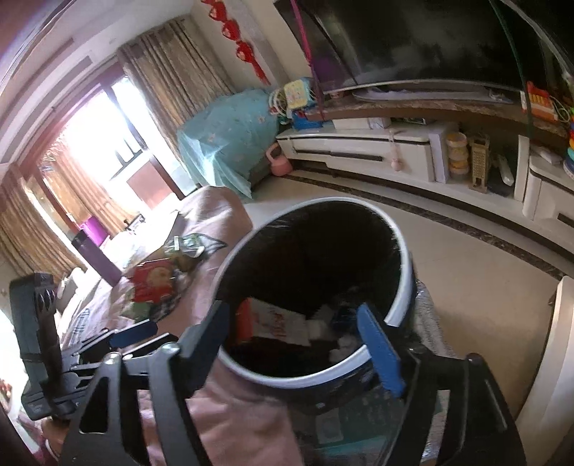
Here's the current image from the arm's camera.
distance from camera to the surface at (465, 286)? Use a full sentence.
The surface at (465, 286) is at a depth of 532 mm.

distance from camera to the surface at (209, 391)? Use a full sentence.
The surface at (209, 391) is at a depth of 162 mm.

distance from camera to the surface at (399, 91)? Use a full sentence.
The surface at (399, 91) is at a depth of 676 mm.

